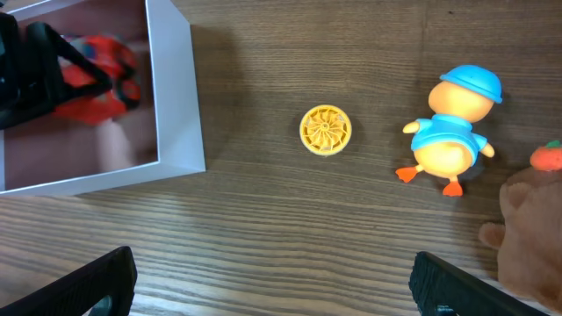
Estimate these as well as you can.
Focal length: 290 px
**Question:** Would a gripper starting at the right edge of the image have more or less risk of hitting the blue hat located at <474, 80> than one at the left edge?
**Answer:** more

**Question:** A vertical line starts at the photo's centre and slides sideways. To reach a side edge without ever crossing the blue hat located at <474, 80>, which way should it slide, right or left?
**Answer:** left

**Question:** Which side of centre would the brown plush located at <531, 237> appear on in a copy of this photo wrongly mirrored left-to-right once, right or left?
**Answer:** left

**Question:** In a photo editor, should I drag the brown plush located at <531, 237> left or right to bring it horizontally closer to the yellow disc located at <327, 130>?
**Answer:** left

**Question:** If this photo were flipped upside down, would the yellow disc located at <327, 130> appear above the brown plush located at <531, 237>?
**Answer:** no

